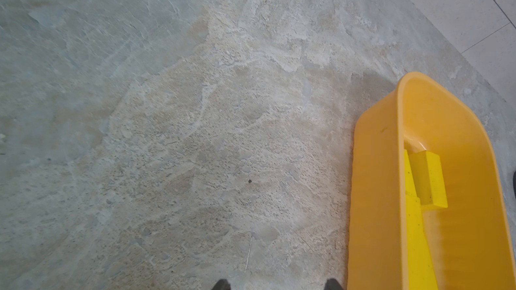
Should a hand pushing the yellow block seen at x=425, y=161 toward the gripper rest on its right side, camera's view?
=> yes
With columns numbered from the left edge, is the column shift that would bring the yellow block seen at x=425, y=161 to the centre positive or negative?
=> negative
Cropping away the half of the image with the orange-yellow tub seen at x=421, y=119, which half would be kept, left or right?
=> left
